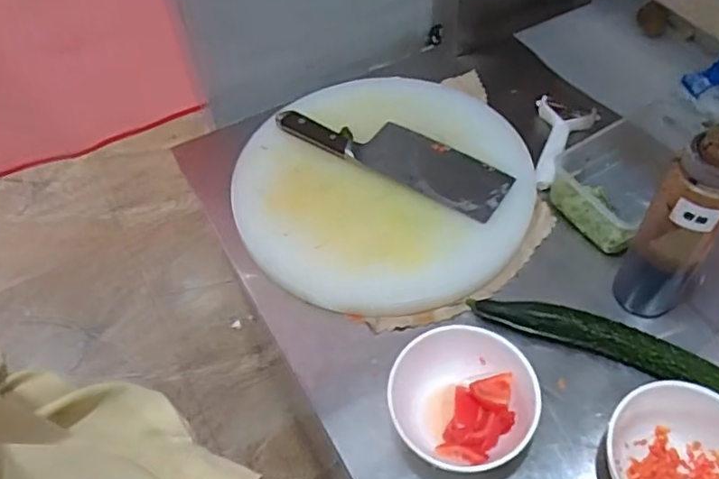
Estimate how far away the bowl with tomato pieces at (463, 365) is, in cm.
58.2
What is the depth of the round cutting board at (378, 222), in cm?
77.7
